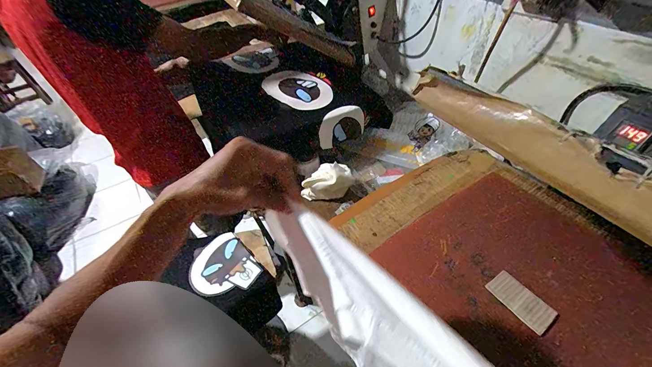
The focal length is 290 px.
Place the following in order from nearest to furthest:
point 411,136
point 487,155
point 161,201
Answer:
point 161,201 → point 487,155 → point 411,136

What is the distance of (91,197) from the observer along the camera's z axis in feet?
7.138

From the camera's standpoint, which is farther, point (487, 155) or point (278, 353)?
point (278, 353)

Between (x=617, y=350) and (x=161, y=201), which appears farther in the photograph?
(x=617, y=350)

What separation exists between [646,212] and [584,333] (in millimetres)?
313

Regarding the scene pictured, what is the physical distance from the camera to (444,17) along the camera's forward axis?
2.758ft

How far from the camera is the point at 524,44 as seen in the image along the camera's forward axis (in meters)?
0.693

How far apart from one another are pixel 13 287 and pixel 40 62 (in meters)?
1.038

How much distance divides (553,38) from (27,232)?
2831 mm

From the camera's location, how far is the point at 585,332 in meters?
0.410

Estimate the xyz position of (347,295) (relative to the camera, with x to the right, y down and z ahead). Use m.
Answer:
(0.018, 0.094, 0.243)

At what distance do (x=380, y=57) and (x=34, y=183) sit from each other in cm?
231.8

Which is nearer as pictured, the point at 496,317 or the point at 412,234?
the point at 496,317

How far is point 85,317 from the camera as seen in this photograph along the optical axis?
0.586 metres

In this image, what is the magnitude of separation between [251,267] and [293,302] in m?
0.688

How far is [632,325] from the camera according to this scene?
1.362ft

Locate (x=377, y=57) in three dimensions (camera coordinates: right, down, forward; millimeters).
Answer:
(195, -478, 1111)

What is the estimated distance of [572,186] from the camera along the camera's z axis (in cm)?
23.6

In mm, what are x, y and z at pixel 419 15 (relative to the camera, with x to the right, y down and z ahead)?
(290, -520, 902)

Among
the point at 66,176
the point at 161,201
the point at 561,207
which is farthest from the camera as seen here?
the point at 66,176

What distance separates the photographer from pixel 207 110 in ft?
3.583

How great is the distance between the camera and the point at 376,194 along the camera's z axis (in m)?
0.611
